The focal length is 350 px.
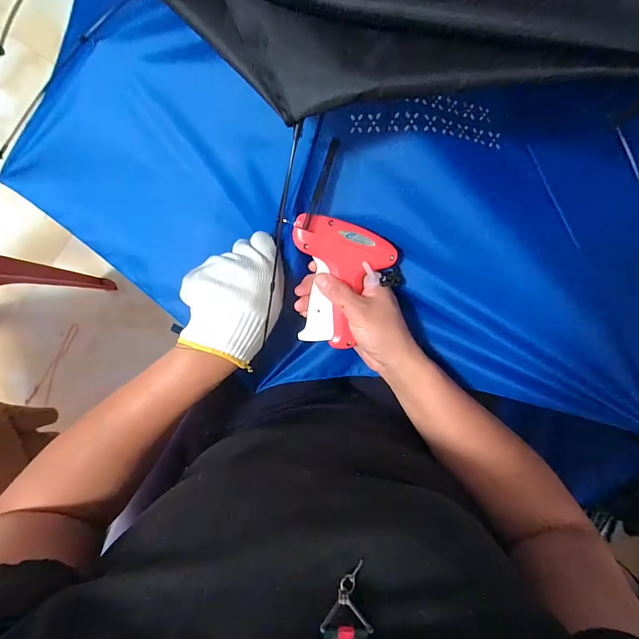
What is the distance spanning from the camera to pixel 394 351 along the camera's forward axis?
323 millimetres

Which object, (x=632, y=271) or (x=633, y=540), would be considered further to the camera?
(x=633, y=540)

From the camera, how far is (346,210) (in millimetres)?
332

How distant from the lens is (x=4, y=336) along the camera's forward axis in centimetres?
89.8

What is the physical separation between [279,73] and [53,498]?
1.188ft

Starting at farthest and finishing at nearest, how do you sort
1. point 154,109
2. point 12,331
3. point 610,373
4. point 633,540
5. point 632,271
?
point 12,331 → point 633,540 → point 154,109 → point 610,373 → point 632,271

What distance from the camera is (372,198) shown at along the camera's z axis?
325mm

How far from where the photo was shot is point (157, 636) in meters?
0.15

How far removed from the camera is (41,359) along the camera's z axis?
2.963 ft

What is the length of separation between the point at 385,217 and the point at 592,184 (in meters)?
0.16

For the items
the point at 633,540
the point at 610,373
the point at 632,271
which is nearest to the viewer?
the point at 632,271

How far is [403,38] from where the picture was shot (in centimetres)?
22.9

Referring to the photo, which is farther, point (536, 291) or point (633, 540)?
point (633, 540)

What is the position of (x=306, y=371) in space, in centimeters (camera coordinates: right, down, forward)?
(-1.5, 6.0, 40.1)

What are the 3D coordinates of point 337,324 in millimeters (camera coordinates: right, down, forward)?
(18, 5, 344)

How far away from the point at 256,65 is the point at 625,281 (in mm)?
324

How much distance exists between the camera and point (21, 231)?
113.7 cm

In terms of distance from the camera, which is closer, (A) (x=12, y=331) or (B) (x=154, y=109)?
(B) (x=154, y=109)

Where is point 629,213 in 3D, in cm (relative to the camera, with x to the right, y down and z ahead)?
(23.0, -7.9, 25.5)

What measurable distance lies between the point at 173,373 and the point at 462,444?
0.27 m

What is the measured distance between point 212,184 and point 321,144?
131 mm

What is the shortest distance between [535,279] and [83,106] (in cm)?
48.1

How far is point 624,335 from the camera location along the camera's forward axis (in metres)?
0.29
